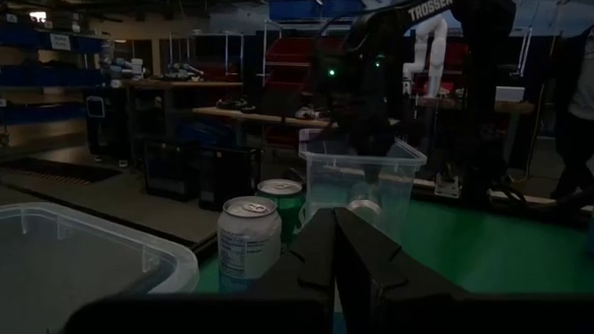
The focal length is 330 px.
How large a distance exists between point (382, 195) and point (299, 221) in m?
0.131

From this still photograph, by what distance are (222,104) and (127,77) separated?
1258 millimetres

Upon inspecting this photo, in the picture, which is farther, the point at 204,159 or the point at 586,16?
the point at 586,16

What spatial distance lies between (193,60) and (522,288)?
4.955m

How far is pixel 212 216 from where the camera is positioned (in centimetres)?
265.3

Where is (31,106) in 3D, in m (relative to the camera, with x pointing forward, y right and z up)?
(4.013, -3.251, 0.747)

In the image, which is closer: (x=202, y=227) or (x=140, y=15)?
(x=202, y=227)

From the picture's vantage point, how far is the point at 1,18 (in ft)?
12.425

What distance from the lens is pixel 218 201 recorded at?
9.127 feet

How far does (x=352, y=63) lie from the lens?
516 millimetres

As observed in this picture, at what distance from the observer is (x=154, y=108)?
3.688m

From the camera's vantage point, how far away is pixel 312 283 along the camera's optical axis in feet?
0.197

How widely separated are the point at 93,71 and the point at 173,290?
17.294ft

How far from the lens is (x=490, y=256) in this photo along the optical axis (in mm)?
499

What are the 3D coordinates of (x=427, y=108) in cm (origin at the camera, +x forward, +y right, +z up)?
(275.3, 109.9, 49.6)

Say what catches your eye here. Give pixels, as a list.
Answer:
- person [591, 82]

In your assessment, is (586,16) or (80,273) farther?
(586,16)

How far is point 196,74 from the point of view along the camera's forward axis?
3.795m
